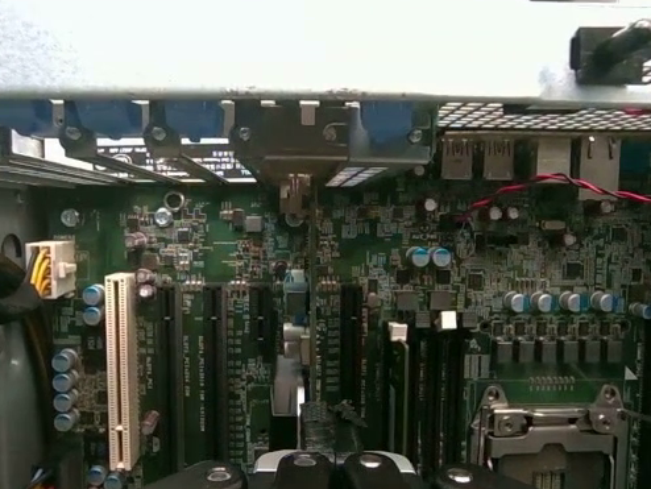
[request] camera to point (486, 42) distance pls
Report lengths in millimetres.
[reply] 86 millimetres
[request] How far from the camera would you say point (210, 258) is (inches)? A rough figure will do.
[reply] 9 inches
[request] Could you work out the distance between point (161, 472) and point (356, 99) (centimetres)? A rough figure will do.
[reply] 21 centimetres
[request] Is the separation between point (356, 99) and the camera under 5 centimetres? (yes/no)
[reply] no
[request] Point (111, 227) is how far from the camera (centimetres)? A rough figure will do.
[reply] 23 centimetres
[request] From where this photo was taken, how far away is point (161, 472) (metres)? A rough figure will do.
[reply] 0.23 metres
